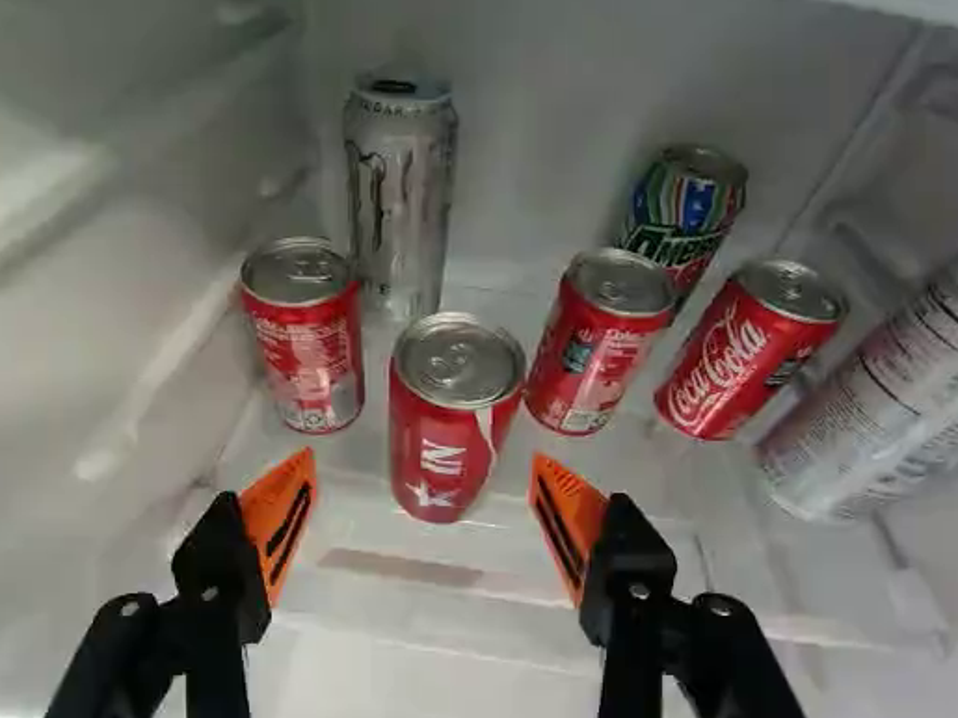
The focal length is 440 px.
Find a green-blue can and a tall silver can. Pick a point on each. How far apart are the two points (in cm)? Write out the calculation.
Green-blue can: pixel (681, 212), depth ~ 27.6 cm
Tall silver can: pixel (400, 194), depth ~ 25.4 cm
Difference across the image ~ 17.5 cm
Depth difference = 27.6 - 25.4 = 2.2 cm
Distance = sqrt(difference across the image**2 + depth difference**2) = sqrt(17.5**2 + 2.2**2) = 17.6 cm
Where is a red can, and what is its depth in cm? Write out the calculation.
Pixel: (443, 452)
Edges: (389, 409), (509, 427)
Span in the image = sqrt((509 - 389)**2 + (427 - 409)**2) = 121 px
Real span ~ 5.1 cm
Depth = focal length * real span / span in the image = 440 * 5.1 / 121 = 18.5 cm
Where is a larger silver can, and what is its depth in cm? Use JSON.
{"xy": [890, 391], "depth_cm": 19.2}
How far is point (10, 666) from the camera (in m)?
0.145
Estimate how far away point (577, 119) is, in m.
0.307
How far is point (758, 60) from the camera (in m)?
0.265
